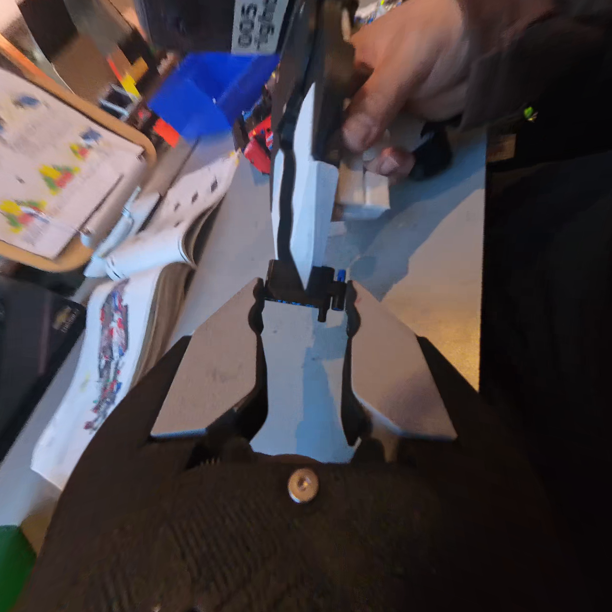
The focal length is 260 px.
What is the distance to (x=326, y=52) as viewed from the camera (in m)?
0.12

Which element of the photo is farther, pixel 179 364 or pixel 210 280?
pixel 210 280

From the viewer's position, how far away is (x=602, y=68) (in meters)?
0.46

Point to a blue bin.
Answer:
[212, 96]

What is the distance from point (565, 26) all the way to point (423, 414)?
0.22 m

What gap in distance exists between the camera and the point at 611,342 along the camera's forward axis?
178mm

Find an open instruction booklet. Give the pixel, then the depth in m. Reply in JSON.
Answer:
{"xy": [109, 347], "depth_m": 0.324}

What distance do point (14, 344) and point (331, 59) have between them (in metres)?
0.61

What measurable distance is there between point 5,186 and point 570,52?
67.9 cm

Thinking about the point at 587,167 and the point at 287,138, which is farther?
the point at 587,167

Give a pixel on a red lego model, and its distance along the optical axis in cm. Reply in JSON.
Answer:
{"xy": [260, 145], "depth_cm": 32.7}

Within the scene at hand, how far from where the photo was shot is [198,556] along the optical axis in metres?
0.04

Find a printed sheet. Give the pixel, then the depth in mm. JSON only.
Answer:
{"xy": [66, 165], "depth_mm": 454}

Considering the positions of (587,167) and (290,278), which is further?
(587,167)

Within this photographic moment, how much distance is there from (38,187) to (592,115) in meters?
1.13

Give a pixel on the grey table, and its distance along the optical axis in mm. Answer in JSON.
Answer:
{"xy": [414, 265], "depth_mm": 180}

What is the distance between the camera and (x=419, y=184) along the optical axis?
210 millimetres

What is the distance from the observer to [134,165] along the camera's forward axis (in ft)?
1.63

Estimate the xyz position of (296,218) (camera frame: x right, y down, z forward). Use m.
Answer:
(-0.005, -0.047, 0.137)

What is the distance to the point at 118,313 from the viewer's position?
328mm

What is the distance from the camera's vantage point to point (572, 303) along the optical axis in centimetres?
20.0

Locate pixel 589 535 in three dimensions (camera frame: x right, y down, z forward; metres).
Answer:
(0.164, 0.133, 0.148)
